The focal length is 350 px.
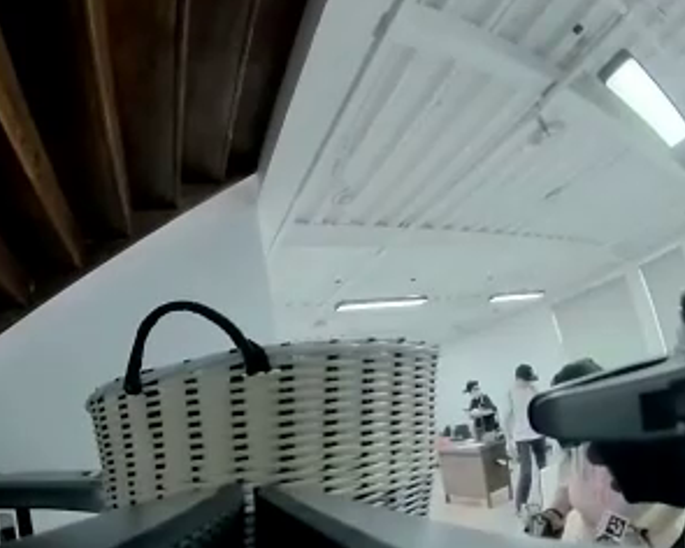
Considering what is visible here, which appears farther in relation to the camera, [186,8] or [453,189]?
[453,189]

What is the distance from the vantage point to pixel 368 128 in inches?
77.48

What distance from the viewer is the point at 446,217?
315.2 cm

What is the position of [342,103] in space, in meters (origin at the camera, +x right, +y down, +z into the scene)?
(0.023, -0.722, 1.452)

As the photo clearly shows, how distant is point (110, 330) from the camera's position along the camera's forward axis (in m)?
1.322

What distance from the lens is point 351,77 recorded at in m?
1.336

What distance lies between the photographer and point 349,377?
30.0 cm

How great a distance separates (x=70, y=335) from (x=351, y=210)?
209.0 centimetres

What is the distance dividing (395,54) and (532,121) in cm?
114.7

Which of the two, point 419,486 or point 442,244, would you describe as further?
point 442,244

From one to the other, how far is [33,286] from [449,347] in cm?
536.3

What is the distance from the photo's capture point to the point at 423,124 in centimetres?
204.0

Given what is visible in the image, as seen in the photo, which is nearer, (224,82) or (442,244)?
(224,82)

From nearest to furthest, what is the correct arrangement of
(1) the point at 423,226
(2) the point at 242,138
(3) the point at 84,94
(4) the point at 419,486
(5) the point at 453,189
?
(4) the point at 419,486, (3) the point at 84,94, (2) the point at 242,138, (5) the point at 453,189, (1) the point at 423,226

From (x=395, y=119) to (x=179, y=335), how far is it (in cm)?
163.4

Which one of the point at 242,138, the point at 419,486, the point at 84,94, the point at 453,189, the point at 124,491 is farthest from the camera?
the point at 453,189

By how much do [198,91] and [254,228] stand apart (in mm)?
801

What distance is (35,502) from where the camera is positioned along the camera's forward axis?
1.901 ft

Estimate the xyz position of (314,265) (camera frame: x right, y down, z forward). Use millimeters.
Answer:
(-254, -78, 3287)

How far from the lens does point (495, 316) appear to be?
18.969 ft

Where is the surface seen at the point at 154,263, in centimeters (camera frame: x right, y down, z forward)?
(-88.5, -6.4, 150.7)

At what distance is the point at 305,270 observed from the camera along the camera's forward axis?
3.356m

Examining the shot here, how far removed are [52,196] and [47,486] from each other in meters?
0.957
